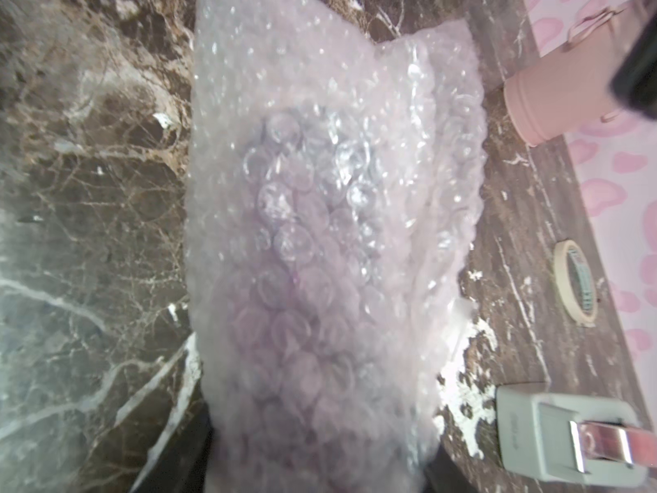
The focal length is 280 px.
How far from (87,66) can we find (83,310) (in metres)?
0.090

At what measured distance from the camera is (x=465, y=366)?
0.208 meters

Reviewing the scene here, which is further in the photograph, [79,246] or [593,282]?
[593,282]

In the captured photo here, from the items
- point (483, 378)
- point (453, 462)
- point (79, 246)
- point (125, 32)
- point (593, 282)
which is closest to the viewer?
point (453, 462)

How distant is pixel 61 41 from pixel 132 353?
0.116 meters

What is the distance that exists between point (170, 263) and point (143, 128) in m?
0.055

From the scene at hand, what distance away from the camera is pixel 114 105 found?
0.105 metres

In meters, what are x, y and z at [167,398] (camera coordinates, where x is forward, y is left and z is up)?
(0.096, 0.060, -0.052)

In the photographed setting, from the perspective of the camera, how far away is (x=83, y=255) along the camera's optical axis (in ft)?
0.295

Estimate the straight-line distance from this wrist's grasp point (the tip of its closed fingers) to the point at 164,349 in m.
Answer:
0.056

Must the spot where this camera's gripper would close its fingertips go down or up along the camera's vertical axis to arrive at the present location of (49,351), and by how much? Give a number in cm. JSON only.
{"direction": "up", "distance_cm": 2.0}

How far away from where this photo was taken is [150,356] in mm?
96

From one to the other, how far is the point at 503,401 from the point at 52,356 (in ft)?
0.873

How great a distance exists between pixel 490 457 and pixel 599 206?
49.2 cm

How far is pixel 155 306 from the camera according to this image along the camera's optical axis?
100 mm

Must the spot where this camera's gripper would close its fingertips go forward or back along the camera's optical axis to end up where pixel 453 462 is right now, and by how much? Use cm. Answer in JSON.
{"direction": "back", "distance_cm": 2.8}

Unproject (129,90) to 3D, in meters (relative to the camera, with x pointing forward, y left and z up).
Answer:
(0.109, 0.084, 0.061)

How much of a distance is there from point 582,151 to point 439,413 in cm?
55.4

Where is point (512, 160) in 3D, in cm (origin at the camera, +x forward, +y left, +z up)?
(34.3, -21.2, 9.3)

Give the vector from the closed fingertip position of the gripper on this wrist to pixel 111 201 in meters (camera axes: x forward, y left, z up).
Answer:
(0.003, 0.075, 0.067)

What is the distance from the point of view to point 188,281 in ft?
0.350

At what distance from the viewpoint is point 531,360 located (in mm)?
268

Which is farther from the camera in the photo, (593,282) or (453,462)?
(593,282)

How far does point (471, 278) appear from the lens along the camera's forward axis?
0.237m

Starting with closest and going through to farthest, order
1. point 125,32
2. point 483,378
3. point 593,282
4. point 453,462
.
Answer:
point 453,462 → point 125,32 → point 483,378 → point 593,282

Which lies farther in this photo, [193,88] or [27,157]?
[193,88]

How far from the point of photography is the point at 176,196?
4.41 inches
